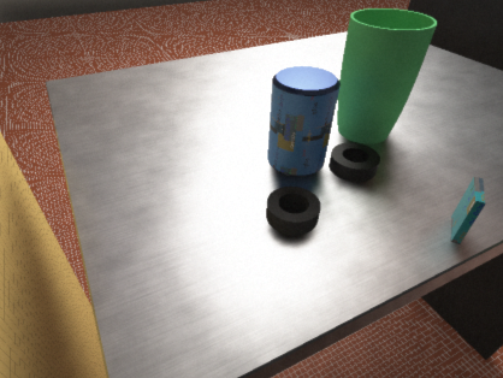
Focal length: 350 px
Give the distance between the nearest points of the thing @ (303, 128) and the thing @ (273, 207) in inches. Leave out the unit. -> 1.6
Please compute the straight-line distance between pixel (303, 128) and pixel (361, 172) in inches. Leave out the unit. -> 3.6
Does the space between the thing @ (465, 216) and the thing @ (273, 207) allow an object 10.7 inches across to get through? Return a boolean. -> False
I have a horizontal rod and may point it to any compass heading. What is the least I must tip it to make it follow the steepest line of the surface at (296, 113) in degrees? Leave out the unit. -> 90
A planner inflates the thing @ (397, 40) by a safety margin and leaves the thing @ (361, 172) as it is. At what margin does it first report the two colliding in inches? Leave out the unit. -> 1.2
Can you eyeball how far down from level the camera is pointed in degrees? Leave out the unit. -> 39
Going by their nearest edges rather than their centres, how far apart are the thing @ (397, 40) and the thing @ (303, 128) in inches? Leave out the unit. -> 1.9
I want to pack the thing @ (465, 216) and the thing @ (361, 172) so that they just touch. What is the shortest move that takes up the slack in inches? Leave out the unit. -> 3.7
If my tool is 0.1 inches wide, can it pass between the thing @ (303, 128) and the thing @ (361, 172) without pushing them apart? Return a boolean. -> True
